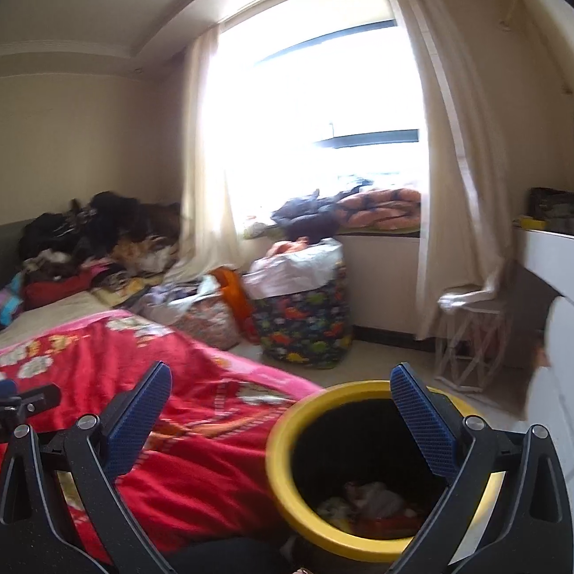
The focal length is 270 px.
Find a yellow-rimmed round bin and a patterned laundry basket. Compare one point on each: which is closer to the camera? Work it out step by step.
Yellow-rimmed round bin: pixel (345, 433), depth ~ 35.4 cm
Patterned laundry basket: pixel (306, 327), depth ~ 129.5 cm
Compare the depths: 35.4 < 129.5
Closer to the camera: yellow-rimmed round bin
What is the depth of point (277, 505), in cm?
18.7
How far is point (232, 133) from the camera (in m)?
1.92
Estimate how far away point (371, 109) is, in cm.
180.9
